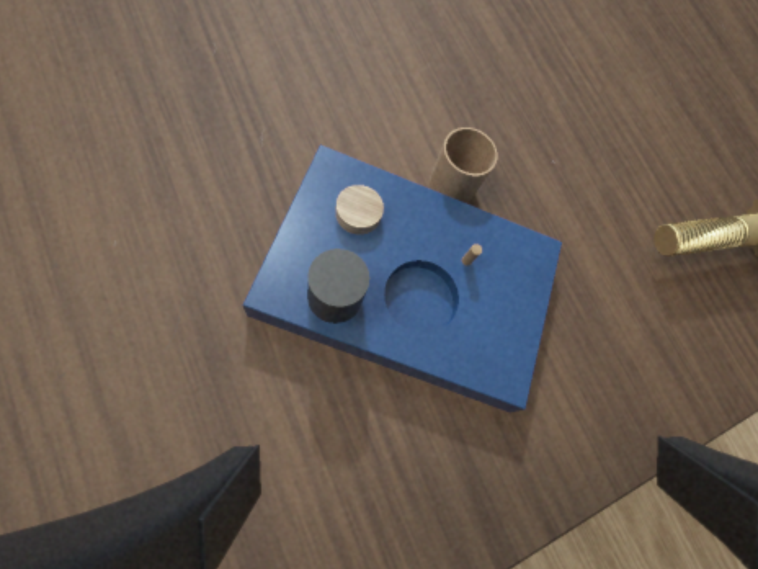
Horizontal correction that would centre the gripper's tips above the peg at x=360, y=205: 12.4 centimeters
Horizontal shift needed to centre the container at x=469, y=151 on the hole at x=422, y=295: 8.2 centimeters
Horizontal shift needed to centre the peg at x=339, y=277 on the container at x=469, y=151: 10.7 centimeters
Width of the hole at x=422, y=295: 4.0 centimeters
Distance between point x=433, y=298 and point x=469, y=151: 9.2 centimeters
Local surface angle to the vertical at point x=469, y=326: 90 degrees
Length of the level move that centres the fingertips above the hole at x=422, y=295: 8.1 centimeters
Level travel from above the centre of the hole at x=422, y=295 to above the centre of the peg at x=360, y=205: 5.5 centimeters
